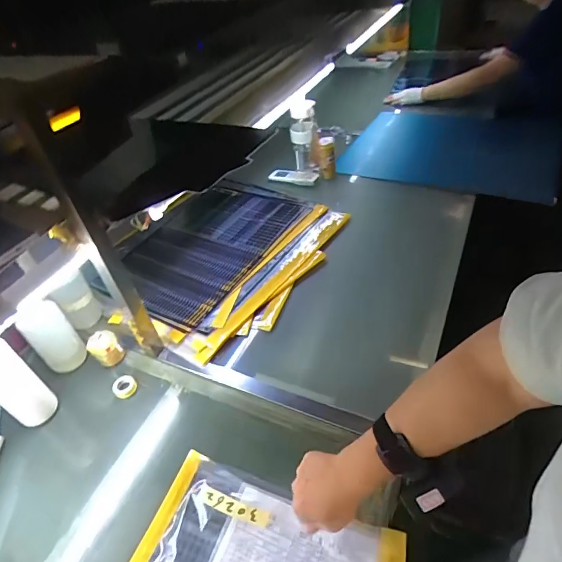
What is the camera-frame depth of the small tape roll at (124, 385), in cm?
74.0
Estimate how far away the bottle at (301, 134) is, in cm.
119.3
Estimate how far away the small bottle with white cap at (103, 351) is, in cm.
78.2
